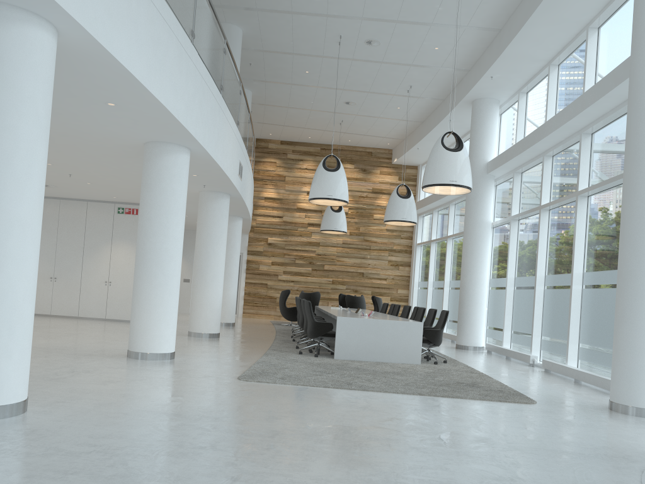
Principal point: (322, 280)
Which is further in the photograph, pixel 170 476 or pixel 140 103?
pixel 140 103

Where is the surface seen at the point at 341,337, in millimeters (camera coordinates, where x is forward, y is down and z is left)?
(9531, 968, -328)

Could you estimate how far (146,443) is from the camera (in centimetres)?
386

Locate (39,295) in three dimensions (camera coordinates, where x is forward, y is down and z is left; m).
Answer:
(14.43, 0.39, 7.32)

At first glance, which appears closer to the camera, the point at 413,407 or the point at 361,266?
the point at 413,407

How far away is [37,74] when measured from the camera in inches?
170

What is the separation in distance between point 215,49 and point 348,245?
42.1ft

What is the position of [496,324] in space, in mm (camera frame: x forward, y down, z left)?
(13708, 1067, -4274)

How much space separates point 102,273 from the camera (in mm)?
14476

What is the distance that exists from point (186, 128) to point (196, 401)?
365cm

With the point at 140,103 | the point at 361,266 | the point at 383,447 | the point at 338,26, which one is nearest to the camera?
the point at 383,447

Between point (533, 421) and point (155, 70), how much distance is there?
534 cm

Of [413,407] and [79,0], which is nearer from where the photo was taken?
[79,0]

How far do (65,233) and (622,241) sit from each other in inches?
509

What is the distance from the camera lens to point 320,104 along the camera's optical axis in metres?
16.6

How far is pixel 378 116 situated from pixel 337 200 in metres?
6.66

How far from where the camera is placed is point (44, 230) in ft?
47.5

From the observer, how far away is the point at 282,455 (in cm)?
381

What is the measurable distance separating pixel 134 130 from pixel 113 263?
7.79 m

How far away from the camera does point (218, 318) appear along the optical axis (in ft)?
39.1

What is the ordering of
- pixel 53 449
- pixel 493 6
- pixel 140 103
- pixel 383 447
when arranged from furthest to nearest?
pixel 493 6
pixel 140 103
pixel 383 447
pixel 53 449

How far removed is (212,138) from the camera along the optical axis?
8597mm

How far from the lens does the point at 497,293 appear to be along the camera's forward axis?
542 inches
